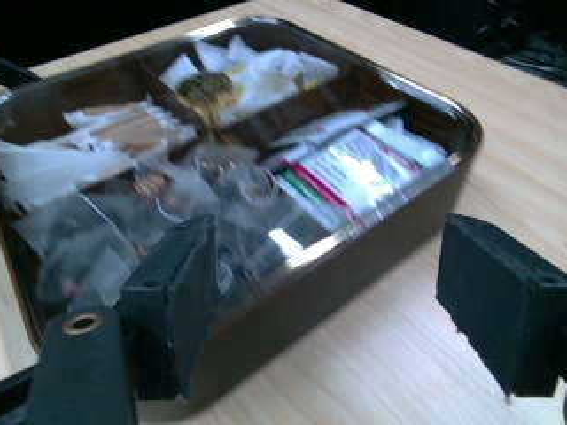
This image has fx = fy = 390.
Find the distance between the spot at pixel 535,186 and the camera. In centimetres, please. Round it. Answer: Depth: 27 centimetres.
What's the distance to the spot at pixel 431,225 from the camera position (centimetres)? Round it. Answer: Somewhere near 23 centimetres.
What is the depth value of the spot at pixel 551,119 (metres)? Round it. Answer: Roughly 0.33 metres.
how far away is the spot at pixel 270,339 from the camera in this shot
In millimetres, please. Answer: Looks like 180 millimetres.
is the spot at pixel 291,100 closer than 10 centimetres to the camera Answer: No
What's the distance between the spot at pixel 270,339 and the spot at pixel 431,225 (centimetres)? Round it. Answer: Looks like 12 centimetres.
